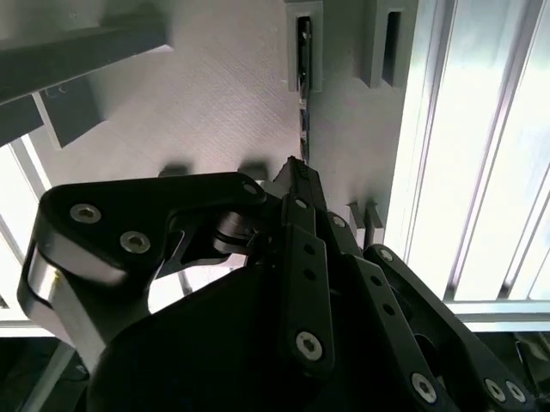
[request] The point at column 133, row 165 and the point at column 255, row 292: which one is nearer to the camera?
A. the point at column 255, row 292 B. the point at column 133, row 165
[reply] A. the point at column 255, row 292
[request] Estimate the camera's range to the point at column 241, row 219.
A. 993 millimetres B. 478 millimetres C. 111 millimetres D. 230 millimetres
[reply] C. 111 millimetres
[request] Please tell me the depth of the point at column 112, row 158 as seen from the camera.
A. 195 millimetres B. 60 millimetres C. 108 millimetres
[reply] A. 195 millimetres
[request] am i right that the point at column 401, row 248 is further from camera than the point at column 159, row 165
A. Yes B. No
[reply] A. Yes
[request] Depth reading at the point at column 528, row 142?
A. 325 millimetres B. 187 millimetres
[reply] B. 187 millimetres
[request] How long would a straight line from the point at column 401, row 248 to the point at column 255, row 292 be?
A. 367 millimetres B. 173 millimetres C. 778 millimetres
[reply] B. 173 millimetres
